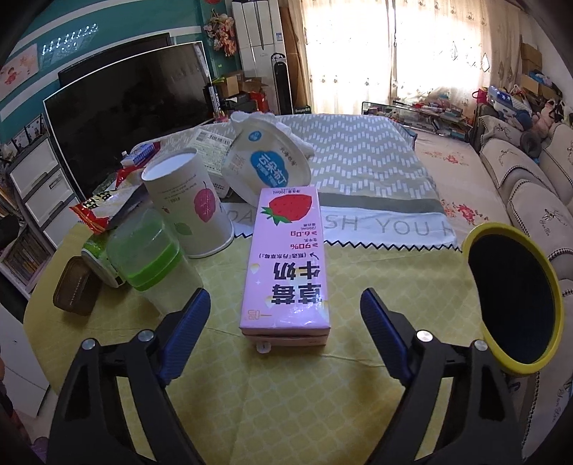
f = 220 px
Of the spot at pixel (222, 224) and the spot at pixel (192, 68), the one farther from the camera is the spot at pixel (192, 68).
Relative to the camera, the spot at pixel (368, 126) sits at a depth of 0.325 meters.
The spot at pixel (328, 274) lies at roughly 0.163 meters from the camera.
